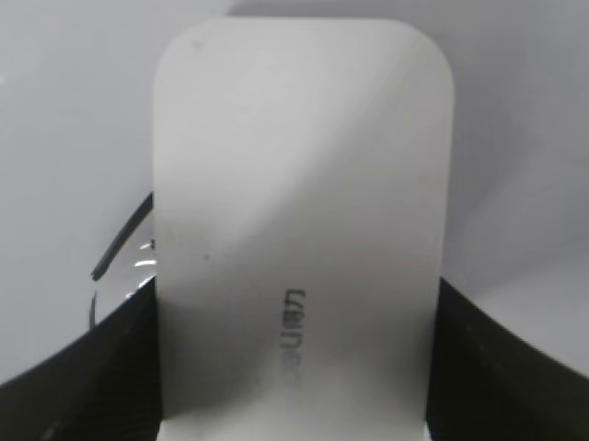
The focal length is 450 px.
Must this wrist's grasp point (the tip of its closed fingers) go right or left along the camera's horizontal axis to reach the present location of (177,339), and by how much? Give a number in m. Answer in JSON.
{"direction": "left", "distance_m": 0.024}

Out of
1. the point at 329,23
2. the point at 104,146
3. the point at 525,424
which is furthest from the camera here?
the point at 104,146

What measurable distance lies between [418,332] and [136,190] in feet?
0.30

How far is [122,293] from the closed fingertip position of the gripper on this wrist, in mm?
61

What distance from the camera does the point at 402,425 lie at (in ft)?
0.32

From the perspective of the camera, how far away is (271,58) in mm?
87

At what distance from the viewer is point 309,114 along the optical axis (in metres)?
0.09

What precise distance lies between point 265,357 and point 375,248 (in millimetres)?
33

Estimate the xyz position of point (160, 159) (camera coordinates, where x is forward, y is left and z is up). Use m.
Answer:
(0.091, 0.027, 0.009)

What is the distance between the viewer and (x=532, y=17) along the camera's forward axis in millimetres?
122

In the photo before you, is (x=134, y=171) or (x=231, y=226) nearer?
(x=231, y=226)

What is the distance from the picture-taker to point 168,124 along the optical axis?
8.9 centimetres

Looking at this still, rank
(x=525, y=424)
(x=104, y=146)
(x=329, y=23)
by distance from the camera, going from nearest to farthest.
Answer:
(x=525, y=424)
(x=329, y=23)
(x=104, y=146)

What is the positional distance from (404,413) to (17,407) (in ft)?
0.24

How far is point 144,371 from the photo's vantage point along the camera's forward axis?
89mm

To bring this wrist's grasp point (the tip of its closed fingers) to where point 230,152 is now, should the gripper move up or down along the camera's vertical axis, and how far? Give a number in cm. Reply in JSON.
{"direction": "up", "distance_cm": 3.6}

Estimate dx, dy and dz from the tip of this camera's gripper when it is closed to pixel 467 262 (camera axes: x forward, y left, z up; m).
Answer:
(0.015, -0.053, 0.008)

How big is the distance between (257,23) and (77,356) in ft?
0.22

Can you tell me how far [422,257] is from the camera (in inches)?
3.65

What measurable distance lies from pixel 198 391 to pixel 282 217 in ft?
0.14

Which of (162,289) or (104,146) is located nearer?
(162,289)

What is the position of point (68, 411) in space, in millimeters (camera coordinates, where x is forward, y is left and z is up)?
(62, 31, -28)

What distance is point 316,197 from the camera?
90 millimetres

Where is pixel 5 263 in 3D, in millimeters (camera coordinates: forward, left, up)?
(146, 93, -19)

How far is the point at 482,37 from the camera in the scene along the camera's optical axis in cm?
12.3

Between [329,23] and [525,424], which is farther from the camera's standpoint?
[329,23]

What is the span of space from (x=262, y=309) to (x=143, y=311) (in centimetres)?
2.4
